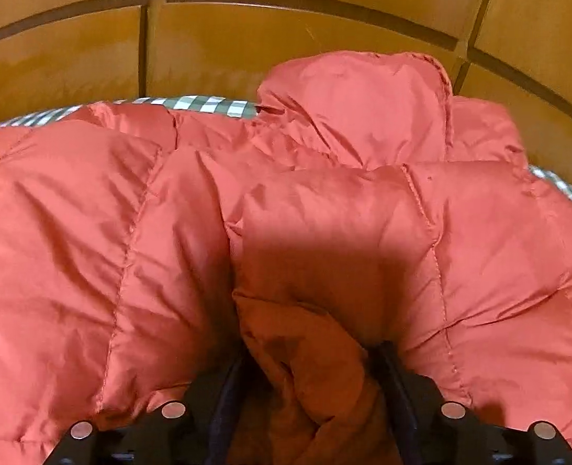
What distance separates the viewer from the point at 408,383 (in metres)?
0.08

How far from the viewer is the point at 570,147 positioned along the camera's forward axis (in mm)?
382

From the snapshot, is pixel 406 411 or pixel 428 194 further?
pixel 428 194

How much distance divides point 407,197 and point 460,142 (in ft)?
0.37

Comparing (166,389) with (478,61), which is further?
(478,61)

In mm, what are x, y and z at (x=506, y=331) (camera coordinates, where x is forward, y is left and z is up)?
(100, -85, -36)

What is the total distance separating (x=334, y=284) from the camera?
111mm

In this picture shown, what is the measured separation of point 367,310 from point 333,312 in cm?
1.3

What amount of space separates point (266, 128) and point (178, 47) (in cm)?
22.7

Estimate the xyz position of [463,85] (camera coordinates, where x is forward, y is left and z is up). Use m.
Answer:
(0.354, -0.228, 0.205)

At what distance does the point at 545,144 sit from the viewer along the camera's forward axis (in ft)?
1.27

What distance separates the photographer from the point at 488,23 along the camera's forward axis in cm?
29.0

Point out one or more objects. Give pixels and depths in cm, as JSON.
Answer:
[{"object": "puffy red jacket", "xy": [314, 246], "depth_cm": 11.4}]

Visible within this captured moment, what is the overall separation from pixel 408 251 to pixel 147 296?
9.6cm

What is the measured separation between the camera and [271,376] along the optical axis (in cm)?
9.2

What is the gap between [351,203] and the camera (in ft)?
0.40

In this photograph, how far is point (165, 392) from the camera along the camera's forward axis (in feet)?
0.30

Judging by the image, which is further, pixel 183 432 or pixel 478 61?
pixel 478 61
